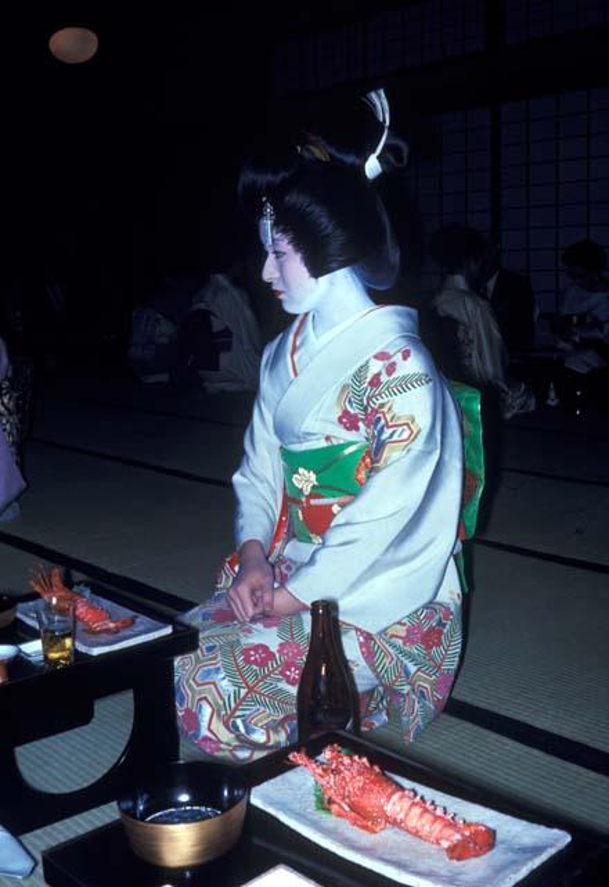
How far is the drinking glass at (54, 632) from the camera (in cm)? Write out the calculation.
Edge pixels: (54, 596), (59, 667)
Actual span ≈ 12.3 cm
Span in pixels = sqrt((59 - 54)^2 + (667 - 596)^2) = 71 px
Focal length ≈ 1000 px
Depth = focal length * actual span / span in pixels = 1000 * 12.3 / 71 = 173.2 cm
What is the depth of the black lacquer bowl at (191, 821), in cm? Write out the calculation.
Edge pixels: (119, 810), (247, 810)
Actual span ≈ 15.4 cm
Span in pixels = 247 - 119 = 128 px
Depth = focal length * actual span / span in pixels = 1000 * 15.4 / 128 = 120.3 cm
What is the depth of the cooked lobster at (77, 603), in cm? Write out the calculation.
Edge pixels: (34, 573), (123, 630)
Actual span ≈ 19.7 cm
Span in pixels = sqrt((123 - 34)^2 + (630 - 573)^2) = 106 px
Depth = focal length * actual span / span in pixels = 1000 * 19.7 / 106 = 185.8 cm
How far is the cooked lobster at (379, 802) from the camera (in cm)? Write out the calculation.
Edge pixels: (293, 752), (480, 857)
Actual span ≈ 25.7 cm
Span in pixels = sqrt((480 - 293)^2 + (857 - 752)^2) = 214 px
Depth = focal length * actual span / span in pixels = 1000 * 25.7 / 214 = 120.1 cm
